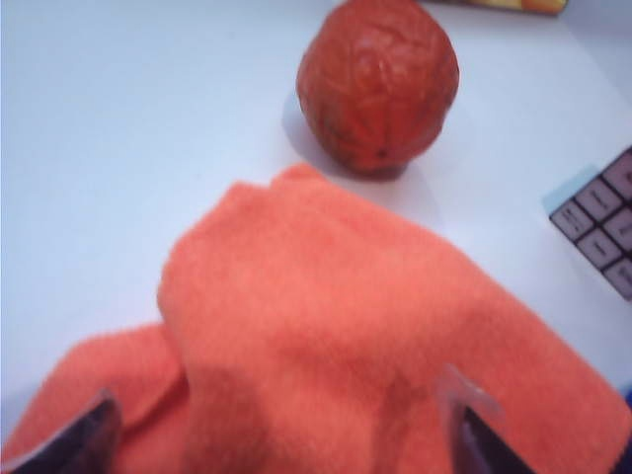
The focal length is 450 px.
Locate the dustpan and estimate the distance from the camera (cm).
This photo doesn't show any dustpan.

Quick one: depth of the spot at (51, 250)? Answer in cm.
17.6 cm

Tell me the distance from the viewpoint to the crumpled orange microfibre rag at (374, 364). Answer in cm.
12.6 cm

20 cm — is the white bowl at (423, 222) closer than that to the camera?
I don't see any white bowl in this image.

